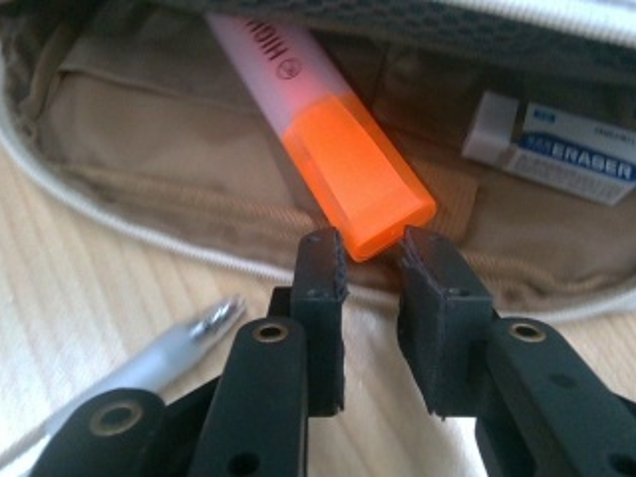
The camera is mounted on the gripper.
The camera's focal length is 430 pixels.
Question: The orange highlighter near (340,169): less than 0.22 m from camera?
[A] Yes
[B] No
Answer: A

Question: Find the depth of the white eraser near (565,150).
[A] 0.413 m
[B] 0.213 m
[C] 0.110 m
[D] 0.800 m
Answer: C

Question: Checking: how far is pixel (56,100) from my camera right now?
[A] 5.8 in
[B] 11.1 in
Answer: A

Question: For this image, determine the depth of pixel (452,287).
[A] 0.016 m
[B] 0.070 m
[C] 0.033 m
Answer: B

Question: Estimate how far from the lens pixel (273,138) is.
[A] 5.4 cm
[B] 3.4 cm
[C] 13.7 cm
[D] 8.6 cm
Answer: C

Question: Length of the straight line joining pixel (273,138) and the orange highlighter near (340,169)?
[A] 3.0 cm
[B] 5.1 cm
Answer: B

